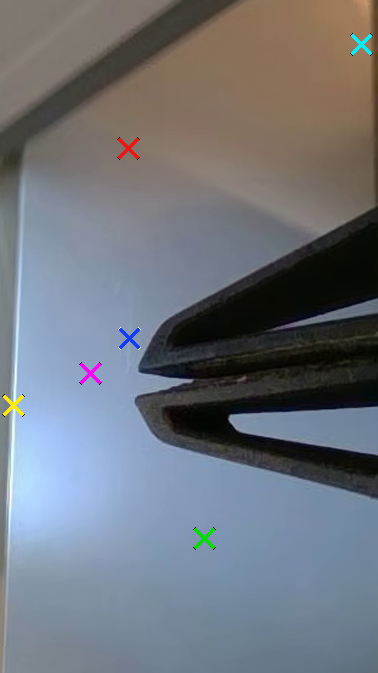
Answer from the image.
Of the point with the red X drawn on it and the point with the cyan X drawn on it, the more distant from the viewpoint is the point with the cyan X drawn on it.
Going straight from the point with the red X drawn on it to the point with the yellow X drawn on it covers 299 mm.
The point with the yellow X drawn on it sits 658 mm from the camera.
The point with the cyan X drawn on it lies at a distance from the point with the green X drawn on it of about 934 mm.
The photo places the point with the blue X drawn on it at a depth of 758 mm.
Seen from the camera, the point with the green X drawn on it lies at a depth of 784 mm.
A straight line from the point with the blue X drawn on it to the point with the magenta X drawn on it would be 58 mm long.
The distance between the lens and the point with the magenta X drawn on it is 722 mm.
